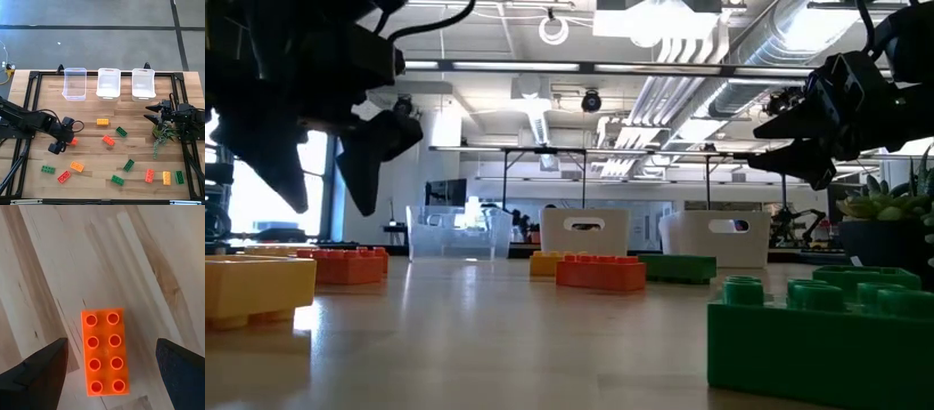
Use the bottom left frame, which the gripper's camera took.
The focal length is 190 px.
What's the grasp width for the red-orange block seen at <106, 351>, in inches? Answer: Just about 1.1 inches.
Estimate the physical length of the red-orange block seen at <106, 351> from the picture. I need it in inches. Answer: I make the red-orange block seen at <106, 351> about 2.2 inches.
